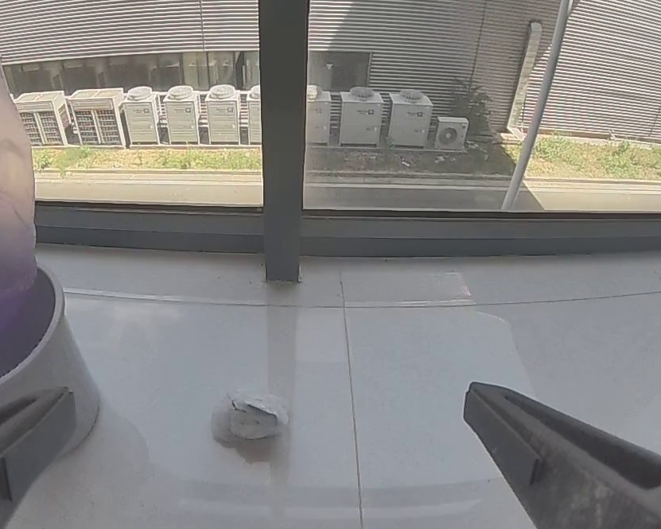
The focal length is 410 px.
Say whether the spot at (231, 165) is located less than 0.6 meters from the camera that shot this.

No

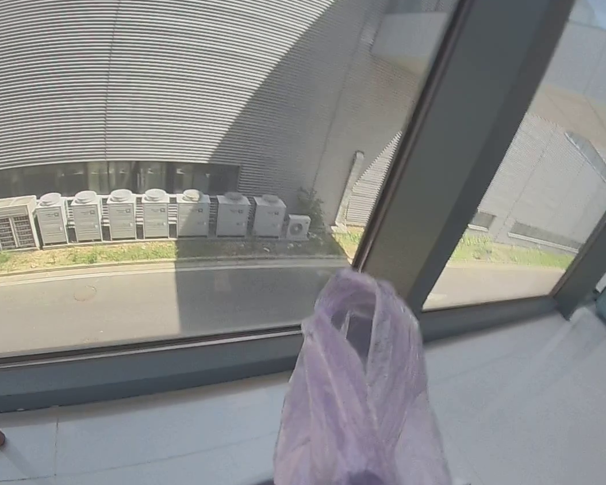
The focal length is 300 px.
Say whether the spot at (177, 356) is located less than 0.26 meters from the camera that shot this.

No

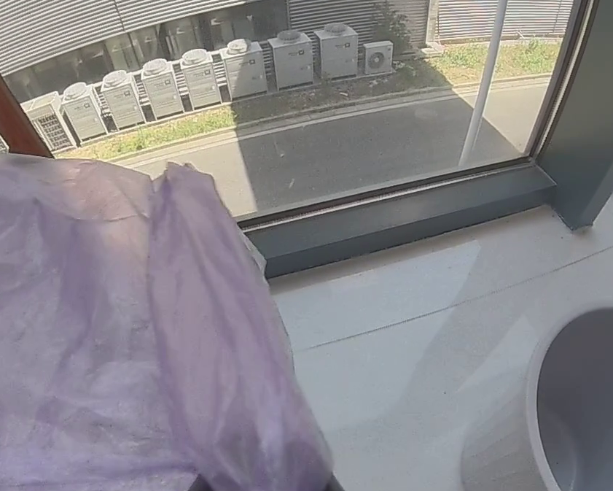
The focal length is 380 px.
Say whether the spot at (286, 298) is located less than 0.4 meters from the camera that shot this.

No

